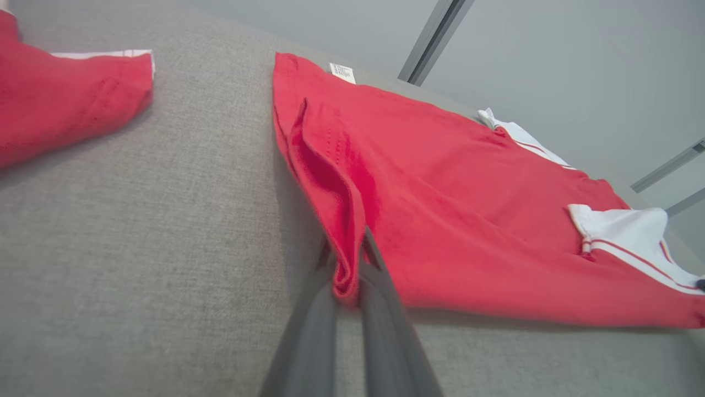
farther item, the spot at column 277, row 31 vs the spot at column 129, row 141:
spot at column 277, row 31
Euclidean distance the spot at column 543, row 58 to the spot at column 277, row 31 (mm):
633
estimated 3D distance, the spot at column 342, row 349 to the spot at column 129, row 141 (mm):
147
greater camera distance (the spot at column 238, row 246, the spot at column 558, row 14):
spot at column 558, row 14
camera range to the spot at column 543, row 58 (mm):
647
